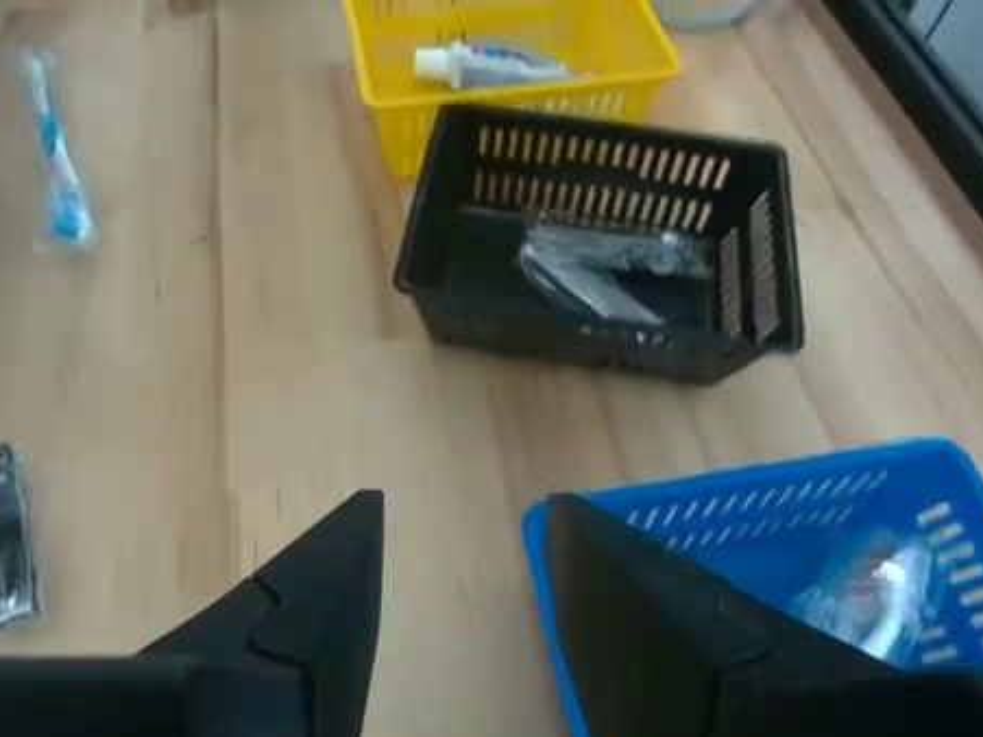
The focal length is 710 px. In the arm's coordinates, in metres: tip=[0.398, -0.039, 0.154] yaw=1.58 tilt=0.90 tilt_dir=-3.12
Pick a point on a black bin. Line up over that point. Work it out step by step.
Black bin: pixel (515, 162)
Going straight down, the gripper lands at: (447, 687)
Error right in the picture ≈ 0.038 m
Error up in the picture ≈ 0.229 m
Picture right, in the arm's axes = (cos(yaw), sin(yaw)) = (cos(1.58), sin(1.58)) = (-0.009, 1.000)
Picture up, in the arm's axes = (-sin(yaw), cos(yaw)) = (-1.000, -0.009)
Move = error right * picture right + error up * picture up = 0.038 * (-0.009, 1.000) + 0.229 * (-1.000, -0.009) = (-0.229, 0.036) m
Target = tip + move = (0.398, -0.039) + (-0.229, 0.036) = (0.169, -0.003) m
Distance to move = sqrt((-0.229)^2 + 0.036^2) = 0.232 m
Lined up to begin with (within 0.02 m)? 0.232 >= 0.02, so no
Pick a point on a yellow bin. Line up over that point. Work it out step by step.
Yellow bin: pixel (602, 33)
Going straight down, the gripper lands at: (447, 687)
Error right in the picture ≈ 0.094 m
Error up in the picture ≈ 0.333 m
Picture right, in the arm's axes = (cos(yaw), sin(yaw)) = (cos(1.58), sin(1.58)) = (-0.009, 1.000)
Picture up, in the arm's axes = (-sin(yaw), cos(yaw)) = (-1.000, -0.009)
Move = error right * picture right + error up * picture up = 0.094 * (-0.009, 1.000) + 0.333 * (-1.000, -0.009) = (-0.334, 0.091) m
Target = tip + move = (0.398, -0.039) + (-0.334, 0.091) = (0.064, 0.052) m
Distance to move = sqrt((-0.334)^2 + 0.091^2) = 0.346 m
Lined up to begin with (within 0.02 m)? 0.346 >= 0.02, so no
